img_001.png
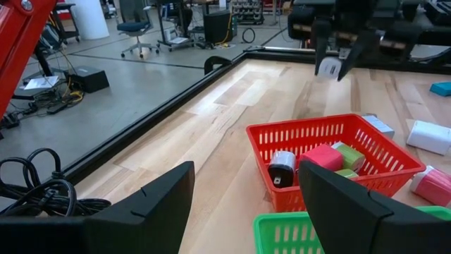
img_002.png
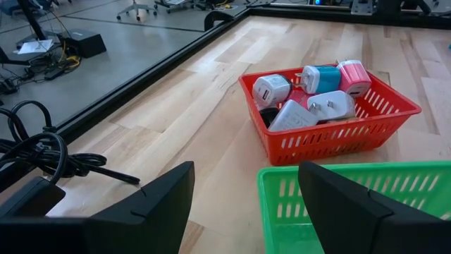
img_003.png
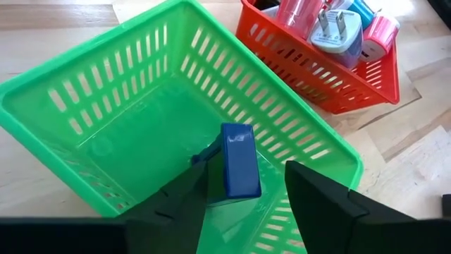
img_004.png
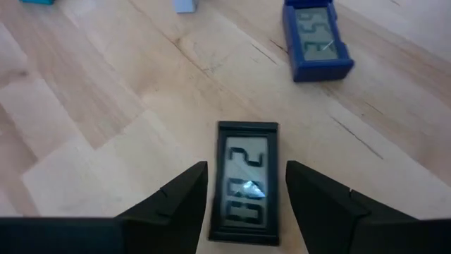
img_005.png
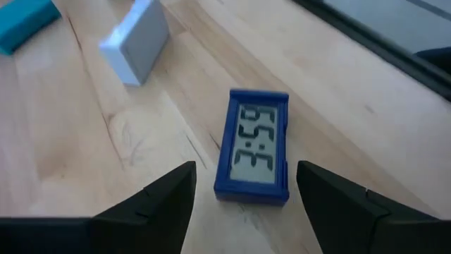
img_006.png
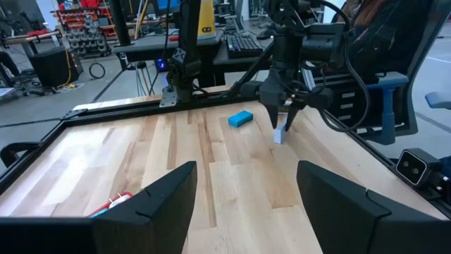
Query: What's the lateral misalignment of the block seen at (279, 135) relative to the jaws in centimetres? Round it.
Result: 10 cm to the right
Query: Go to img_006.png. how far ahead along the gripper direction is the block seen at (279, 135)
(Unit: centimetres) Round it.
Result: 36 cm
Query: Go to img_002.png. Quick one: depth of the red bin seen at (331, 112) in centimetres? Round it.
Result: 23 cm
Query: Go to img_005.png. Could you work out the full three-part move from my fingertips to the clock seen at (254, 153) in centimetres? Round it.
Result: 0 cm to the right, 0 cm up and 1 cm forward
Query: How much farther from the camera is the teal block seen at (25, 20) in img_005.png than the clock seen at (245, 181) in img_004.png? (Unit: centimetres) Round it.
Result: 8 cm
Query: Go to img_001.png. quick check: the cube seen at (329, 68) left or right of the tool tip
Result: Right
